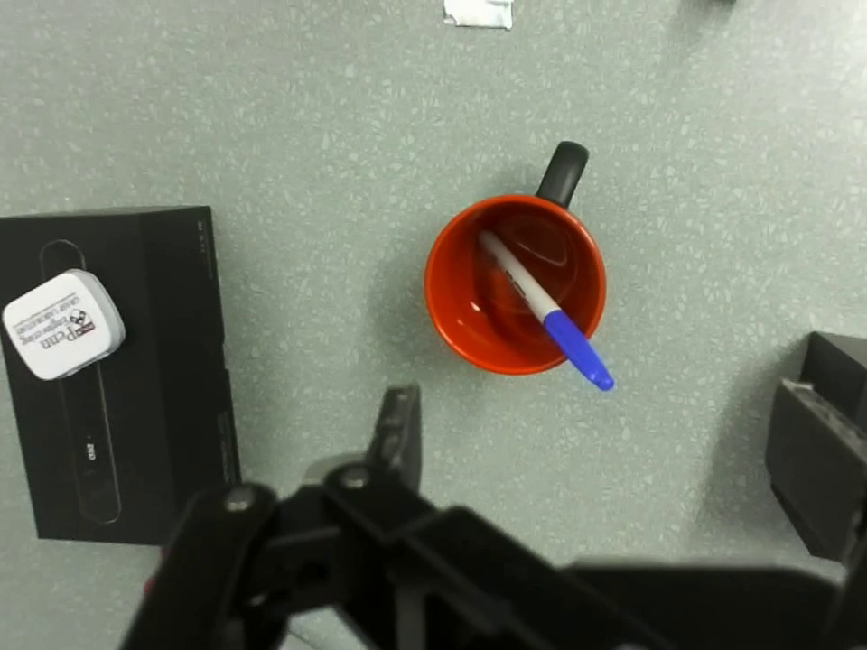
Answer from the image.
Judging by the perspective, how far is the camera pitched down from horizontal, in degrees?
72 degrees.
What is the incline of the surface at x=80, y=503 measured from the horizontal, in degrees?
1 degree.
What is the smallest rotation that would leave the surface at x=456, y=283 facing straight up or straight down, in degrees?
82 degrees.
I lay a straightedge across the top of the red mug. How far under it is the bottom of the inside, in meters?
0.08 metres.
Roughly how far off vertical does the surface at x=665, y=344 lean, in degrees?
90 degrees.
